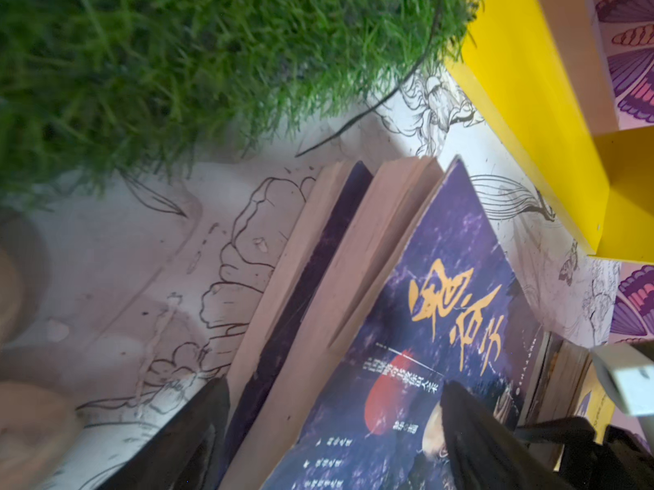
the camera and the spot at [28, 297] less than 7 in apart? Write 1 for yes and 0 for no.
1
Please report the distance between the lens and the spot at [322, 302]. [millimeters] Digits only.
108
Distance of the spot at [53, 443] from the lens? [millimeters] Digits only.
78
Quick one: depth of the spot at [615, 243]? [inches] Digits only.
15.8
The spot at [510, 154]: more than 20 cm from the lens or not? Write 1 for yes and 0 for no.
1
